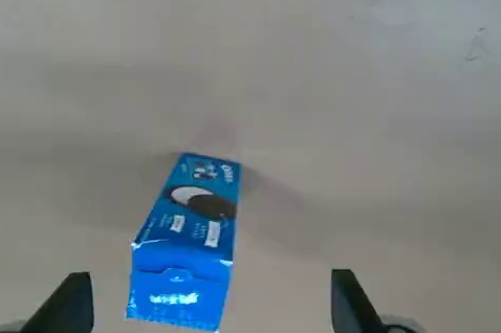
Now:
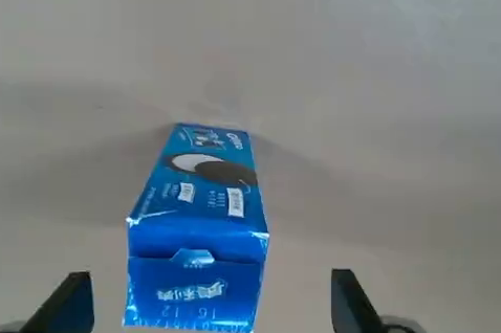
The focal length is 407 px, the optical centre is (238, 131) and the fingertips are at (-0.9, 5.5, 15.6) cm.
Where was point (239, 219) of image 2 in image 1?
[213, 249]
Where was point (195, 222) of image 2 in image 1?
[180, 249]
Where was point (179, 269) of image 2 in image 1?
[167, 281]
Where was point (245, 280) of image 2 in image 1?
[213, 293]
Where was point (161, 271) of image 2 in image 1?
[154, 282]
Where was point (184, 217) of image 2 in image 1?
[173, 244]
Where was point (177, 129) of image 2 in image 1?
[181, 159]
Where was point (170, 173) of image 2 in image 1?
[168, 204]
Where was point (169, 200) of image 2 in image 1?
[164, 230]
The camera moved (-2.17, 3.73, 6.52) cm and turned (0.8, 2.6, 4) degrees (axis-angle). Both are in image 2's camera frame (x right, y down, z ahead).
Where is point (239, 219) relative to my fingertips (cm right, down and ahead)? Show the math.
Same point in image 1: (213, 249)
Lens distortion: small
With the camera's turn undone = (213, 249) rotated by (-0.8, -2.6, -4) degrees = (203, 258)
Parallax in y = 258 - 219 = 39 px
Pixels from centre = 258 - 131 = 127 px
Depth = (focal length × move down - pixels from centre × move ahead) / parallax = (407 × 3.73 - 127 × 6.52) / 39 = (1518.11 - 828.04) / 39 = 690.07 / 39 = 17.7 cm
Right of the camera = (x - centre x) × depth / focal length = (239 - 238) × 17.7 / 407 = 0.0 cm
Down from the camera = (y - centre y) × depth / focal length = (219 - 131) × 17.7 / 407 = 3.8 cm
From the fingertips = (right, down, depth) - fingertips = (0.0, 3.8, 17.7) - (-0.9, 5.5, 15.6) = (0.9, -1.7, 2.1) cm
Would closing now pinch that exact spot? no
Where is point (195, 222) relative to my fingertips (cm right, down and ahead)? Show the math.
Same point in image 1: (180, 249)
Lens distortion: small
With the camera's turn undone = (180, 249) rotated by (-0.8, -2.6, -4) degrees = (169, 261)
Parallax in y = 261 - 222 = 39 px
Pixels from centre = 261 - 131 = 130 px
Depth = (focal length × move down - pixels from centre × move ahead) / parallax = (407 × 3.73 - 130 × 6.52) / 39 = (1518.11 - 847.6) / 39 = 670.51 / 39 = 17.2 cm
Right of the camera = (x - centre x) × depth / focal length = (195 - 238) × 17.2 / 407 = -1.8 cm
Down from the camera = (y - centre y) × depth / focal length = (222 - 131) × 17.2 / 407 = 3.8 cm
From the fingertips = (right, down, depth) - fingertips = (-1.8, 3.8, 17.2) - (-0.9, 5.5, 15.6) = (-0.9, -1.7, 1.6) cm
Would closing now pinch that exact spot? no
